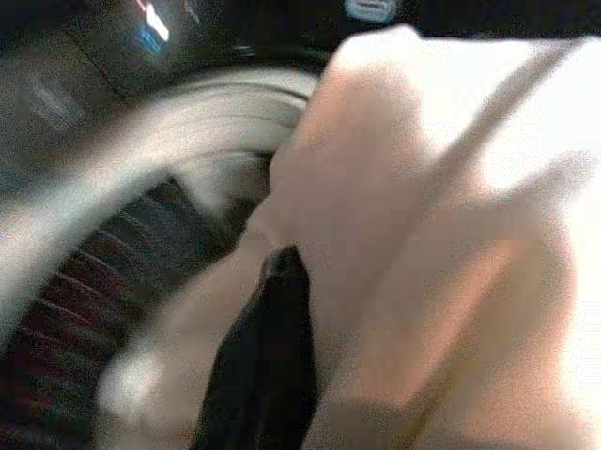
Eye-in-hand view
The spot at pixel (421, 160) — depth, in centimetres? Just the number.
6.9
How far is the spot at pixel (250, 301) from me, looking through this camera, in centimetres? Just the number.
7.6
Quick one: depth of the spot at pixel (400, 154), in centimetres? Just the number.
7.3
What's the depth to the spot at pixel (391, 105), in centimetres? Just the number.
8.2
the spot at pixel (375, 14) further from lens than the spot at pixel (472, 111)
yes
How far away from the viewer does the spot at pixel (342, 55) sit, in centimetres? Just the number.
10.4
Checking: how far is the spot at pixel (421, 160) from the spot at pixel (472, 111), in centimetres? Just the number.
1.5
